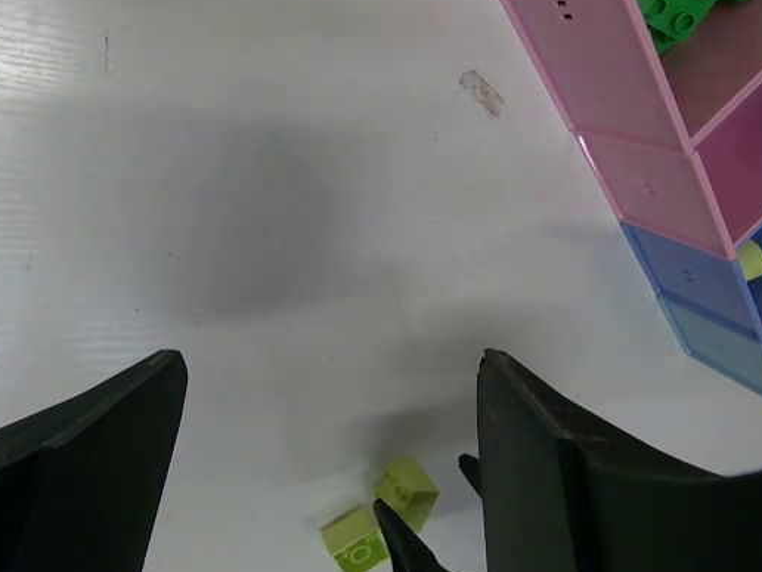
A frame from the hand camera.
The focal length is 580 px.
Does the larger yellow-green brick seen at (355, 541) lie on the left-hand or right-hand side of the gripper? Tell me briefly. Right, as far as I can tell.
Advance the TCP 14 mm along its approach direction: would it remain short of the larger yellow-green brick seen at (355, 541)? (yes/no) Yes.
